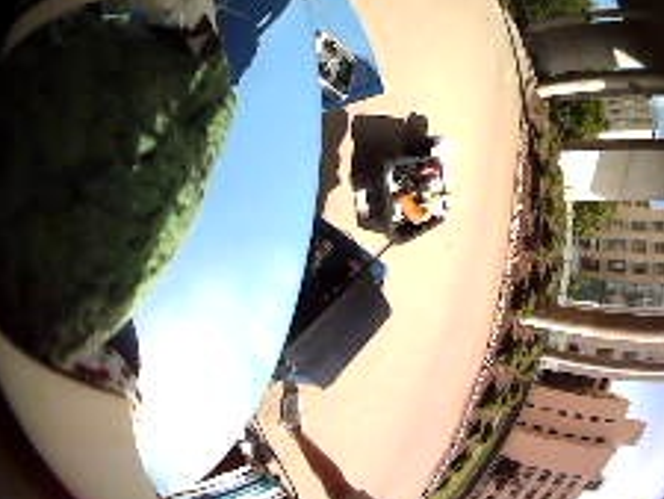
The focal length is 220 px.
camera proximity the spot at (491, 314) vs the spot at (476, 243): the spot at (476, 243)
range to the spot at (523, 208): 3.57 m
the spot at (391, 237) vs the spot at (405, 305) farther: the spot at (405, 305)
the spot at (509, 78) compared to the spot at (420, 373), nearer: the spot at (420, 373)
